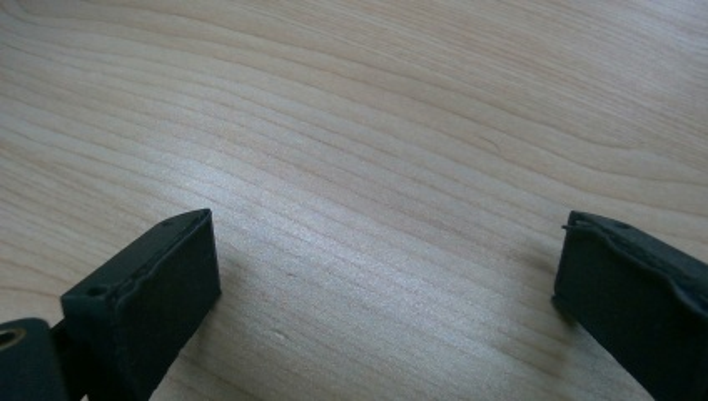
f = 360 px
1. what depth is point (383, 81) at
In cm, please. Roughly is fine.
13 centimetres.
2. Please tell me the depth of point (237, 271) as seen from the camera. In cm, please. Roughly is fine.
10 centimetres.
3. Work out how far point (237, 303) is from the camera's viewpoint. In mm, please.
95 millimetres.
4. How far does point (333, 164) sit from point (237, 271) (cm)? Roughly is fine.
4 centimetres.
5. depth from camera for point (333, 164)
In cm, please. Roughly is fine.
11 centimetres.
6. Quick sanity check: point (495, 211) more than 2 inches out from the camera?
Yes.
